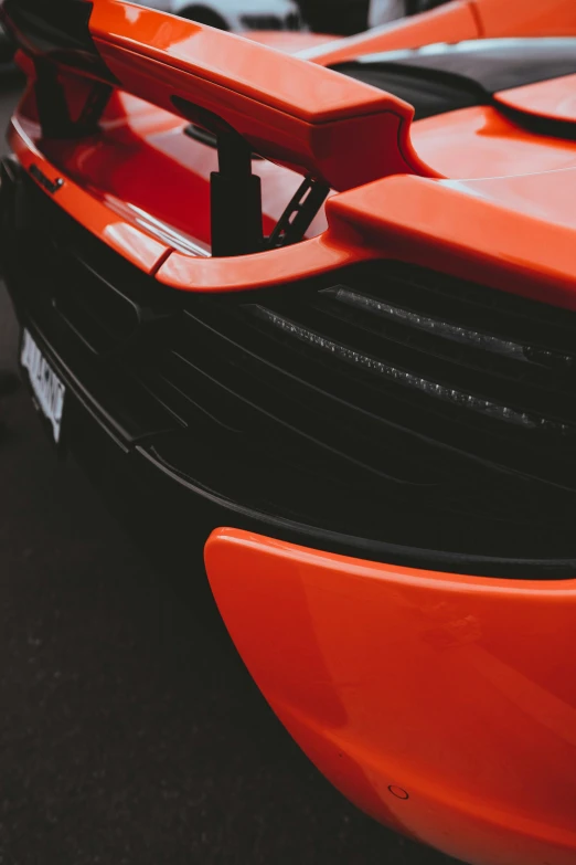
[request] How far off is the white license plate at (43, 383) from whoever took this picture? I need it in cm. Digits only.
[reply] 241
